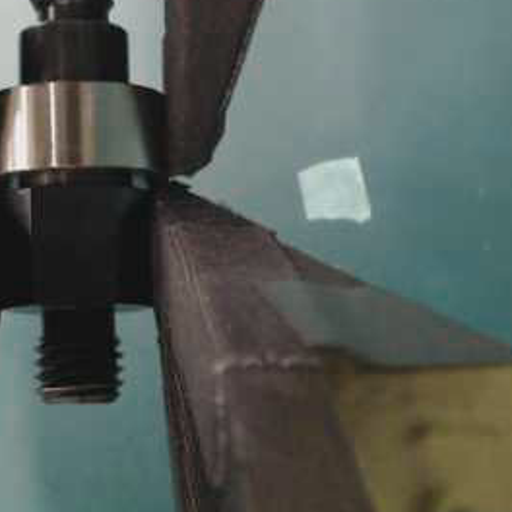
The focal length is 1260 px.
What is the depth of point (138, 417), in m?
0.210
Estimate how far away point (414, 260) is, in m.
0.213
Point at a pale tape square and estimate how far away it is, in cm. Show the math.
Pixel: (334, 191)
Edges: (298, 201), (367, 188)
Size in the image = √((367 − 298)² + (201 − 188)²) = 70 px
True size ≈ 1.2 cm
Distance from the camera = focal length × true size ÷ size in the image = 1260 × 1.2 ÷ 70 = 21.6 cm
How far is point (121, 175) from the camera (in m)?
0.154
